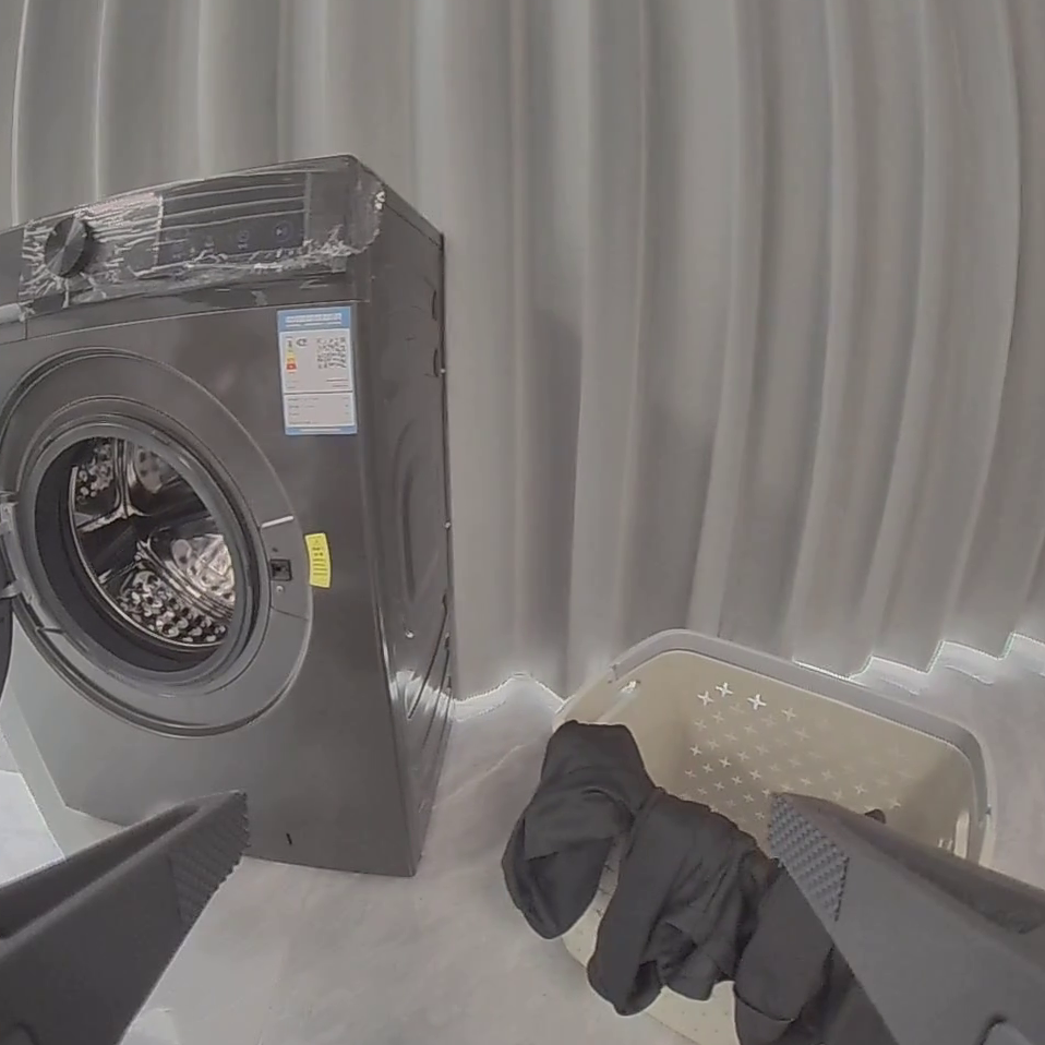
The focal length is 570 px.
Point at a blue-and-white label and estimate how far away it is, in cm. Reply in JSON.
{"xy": [314, 338], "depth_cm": 45.8}
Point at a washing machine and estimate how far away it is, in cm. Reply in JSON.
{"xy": [176, 518], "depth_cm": 85.2}
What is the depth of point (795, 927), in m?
0.30
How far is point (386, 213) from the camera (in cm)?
50.5
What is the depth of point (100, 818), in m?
0.70
